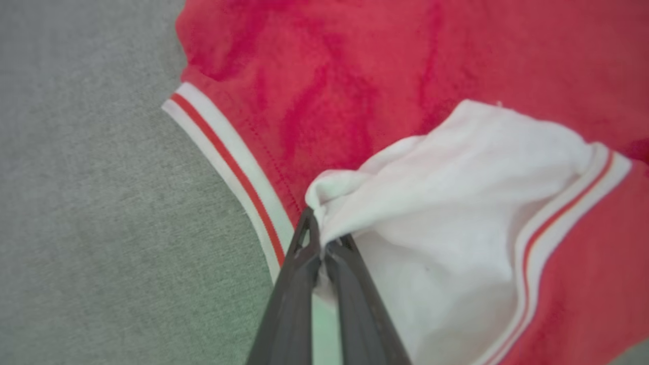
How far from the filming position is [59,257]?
0.426ft

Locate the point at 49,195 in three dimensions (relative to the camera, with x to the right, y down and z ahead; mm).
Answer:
(-154, 11, 134)

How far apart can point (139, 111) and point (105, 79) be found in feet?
0.101

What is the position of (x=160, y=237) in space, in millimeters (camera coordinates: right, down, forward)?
(-83, 32, 127)

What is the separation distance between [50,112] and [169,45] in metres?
0.082

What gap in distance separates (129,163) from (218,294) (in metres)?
0.084

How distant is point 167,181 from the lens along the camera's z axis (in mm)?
130

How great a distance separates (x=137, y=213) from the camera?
12.9 cm

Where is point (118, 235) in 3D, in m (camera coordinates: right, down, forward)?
(-0.107, 0.032, 0.129)

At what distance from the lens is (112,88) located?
13.8 cm

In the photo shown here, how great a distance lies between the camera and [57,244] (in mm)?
131

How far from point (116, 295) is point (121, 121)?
0.304 feet

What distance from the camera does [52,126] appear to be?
0.138 meters

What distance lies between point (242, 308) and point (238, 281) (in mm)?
13

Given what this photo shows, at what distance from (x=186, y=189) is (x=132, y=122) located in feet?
0.163

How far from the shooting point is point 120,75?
5.44 inches

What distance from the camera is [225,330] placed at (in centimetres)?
12.1

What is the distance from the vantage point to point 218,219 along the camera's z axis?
4.97 inches
